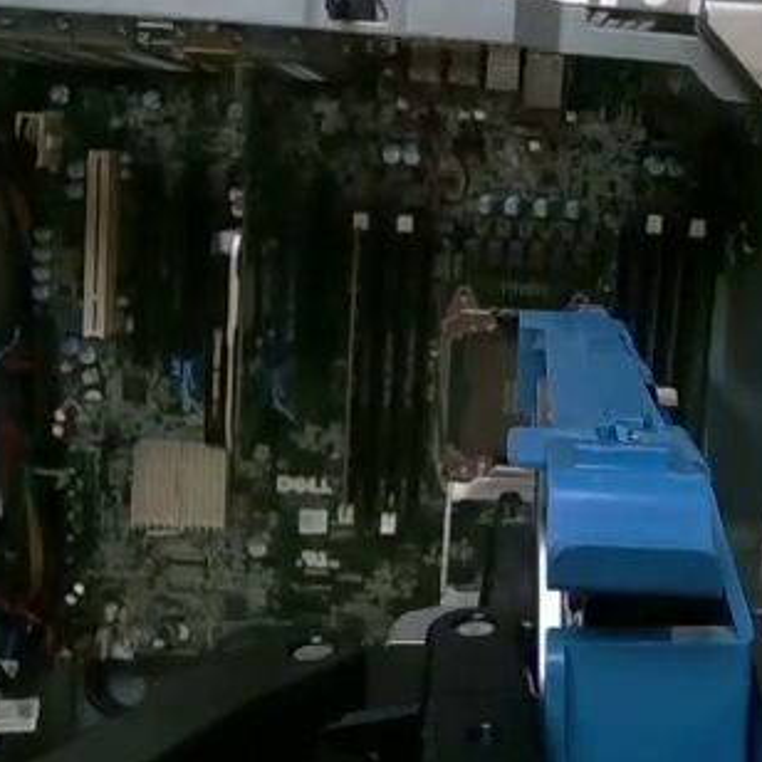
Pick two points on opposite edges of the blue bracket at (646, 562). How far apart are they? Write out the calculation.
Real size: about 2.2 cm
Edges: (547, 576), (729, 552)
Apparent size = sqrt((729 - 547)^2 + (576 - 552)^2) = 184 px
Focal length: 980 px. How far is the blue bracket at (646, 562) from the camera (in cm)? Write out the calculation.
Distance from the camera = focal length * real size / apparent size = 980 * 2.2 / 184 = 11.7 cm
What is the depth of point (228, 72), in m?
0.46
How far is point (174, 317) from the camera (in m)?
0.46
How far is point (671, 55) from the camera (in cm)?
33.3
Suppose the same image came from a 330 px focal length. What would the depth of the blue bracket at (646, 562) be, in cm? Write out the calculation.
Distance from the camera = focal length * real size / apparent size = 330 * 2.2 / 184 = 3.9 cm
